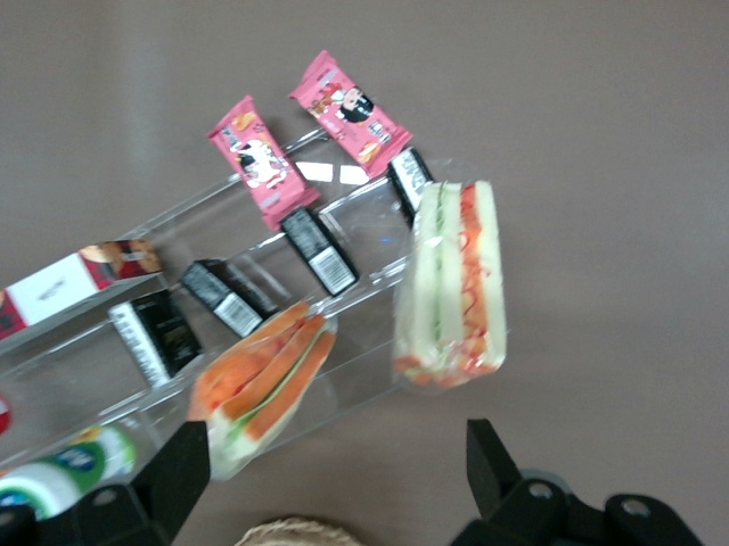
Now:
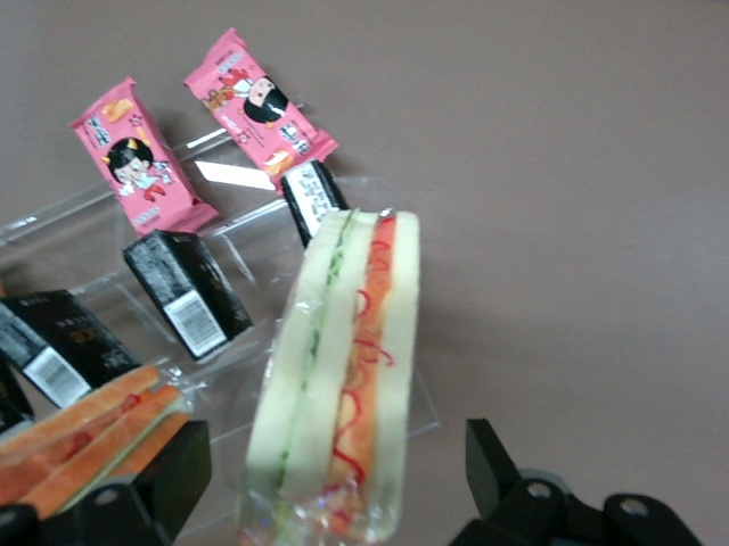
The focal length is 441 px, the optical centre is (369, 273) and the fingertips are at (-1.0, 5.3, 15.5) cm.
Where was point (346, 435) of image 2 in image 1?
[469, 312]
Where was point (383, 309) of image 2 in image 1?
[478, 243]
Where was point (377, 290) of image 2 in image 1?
[472, 232]
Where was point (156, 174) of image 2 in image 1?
[276, 168]
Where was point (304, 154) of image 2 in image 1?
[387, 144]
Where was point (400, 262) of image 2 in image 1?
[483, 213]
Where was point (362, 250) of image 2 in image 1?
[456, 208]
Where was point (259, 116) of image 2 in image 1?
[351, 118]
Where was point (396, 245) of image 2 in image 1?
[479, 203]
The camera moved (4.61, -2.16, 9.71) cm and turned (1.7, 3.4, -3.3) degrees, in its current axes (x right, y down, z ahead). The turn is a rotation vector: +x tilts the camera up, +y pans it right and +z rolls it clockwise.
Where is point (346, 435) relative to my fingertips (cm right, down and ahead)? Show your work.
In image 1: (469, 312)
Lens distortion: small
Without the rotation = (469, 312) rotated by (-1.7, -3.4, 3.3) degrees = (439, 330)
Disparity in y = 330 - 435 = -105 px
Pixels from centre = 330 - 273 = 57 px
Depth = (focal length * move down - pixels from centre * move ahead) / disparity = (441 * (-2.16) - 57 * 9.71) / (-105) = (-952.56 - 553.47) / (-105) = -1506.03 / (-105) = 14.3 cm
Right of the camera = (x - centre x) * depth / focal length = (346 - 369) * 14.3 / 441 = -0.7 cm
Down from the camera = (y - centre y) * depth / focal length = (435 - 273) * 14.3 / 441 = 5.3 cm
Offset = (right, down, depth) - fingertips = (-0.7, 5.3, 14.3) - (-1.0, 5.3, 15.5) = (0.3, 0.0, -1.2) cm
Between the fingers? yes
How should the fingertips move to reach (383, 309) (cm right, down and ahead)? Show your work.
In image 1: (478, 243)
Lens distortion: small
Without the rotation = (478, 243) rotated by (-1.7, -3.4, 3.3) degrees = (452, 262)
Disparity in x = 452 - 383 = 69 px
Pixels from centre = 452 - 369 = 83 px
Depth = (focal length * move right - pixels from centre * move ahead) / disparity = (441 * 4.61 - 83 * 9.71) / 69 = (2033.01 - 805.93) / 69 = 1227.08 / 69 = 17.8 cm
Right of the camera = (x - centre x) * depth / focal length = (383 - 369) * 17.8 / 441 = 0.6 cm
Down from the camera = (y - centre y) * depth / focal length = (309 - 273) * 17.8 / 441 = 1.5 cm
Offset = (right, down, depth) - fingertips = (0.6, 1.5, 17.8) - (-1.0, 5.3, 15.5) = (1.6, -3.8, 2.3) cm
Between the fingers? no
